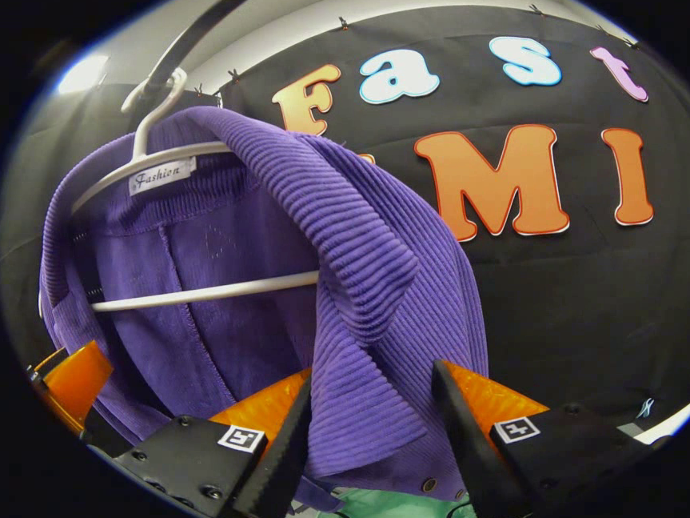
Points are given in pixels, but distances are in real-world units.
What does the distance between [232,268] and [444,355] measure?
147mm

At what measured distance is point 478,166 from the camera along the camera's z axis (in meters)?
0.56

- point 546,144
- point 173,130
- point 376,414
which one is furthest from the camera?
point 546,144

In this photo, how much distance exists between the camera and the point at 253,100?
36.19 inches

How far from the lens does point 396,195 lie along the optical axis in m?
0.14

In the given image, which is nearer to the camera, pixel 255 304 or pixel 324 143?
pixel 324 143

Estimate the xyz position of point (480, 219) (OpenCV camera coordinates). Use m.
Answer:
(0.351, -0.117, 0.589)

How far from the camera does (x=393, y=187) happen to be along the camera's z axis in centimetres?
13.9

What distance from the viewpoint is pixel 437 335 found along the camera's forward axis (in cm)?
13.0

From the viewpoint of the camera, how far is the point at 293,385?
0.375ft

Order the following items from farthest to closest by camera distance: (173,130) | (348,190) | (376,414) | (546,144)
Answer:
(546,144)
(173,130)
(348,190)
(376,414)

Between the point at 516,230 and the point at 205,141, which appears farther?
the point at 516,230

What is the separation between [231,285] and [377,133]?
0.72 meters

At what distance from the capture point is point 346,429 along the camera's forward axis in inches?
3.03

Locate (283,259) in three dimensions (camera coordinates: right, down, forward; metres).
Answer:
(-0.038, 0.001, 0.153)

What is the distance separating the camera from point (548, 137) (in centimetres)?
43.1

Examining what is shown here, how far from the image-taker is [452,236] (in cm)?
15.3

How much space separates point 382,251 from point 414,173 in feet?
2.10

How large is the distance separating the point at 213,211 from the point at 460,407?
0.606ft

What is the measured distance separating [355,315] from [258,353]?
4.74 inches

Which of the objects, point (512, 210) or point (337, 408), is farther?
point (512, 210)

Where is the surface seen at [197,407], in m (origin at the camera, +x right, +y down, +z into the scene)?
(-0.143, 0.154, 0.169)

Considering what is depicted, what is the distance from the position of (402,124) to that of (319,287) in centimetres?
72.1
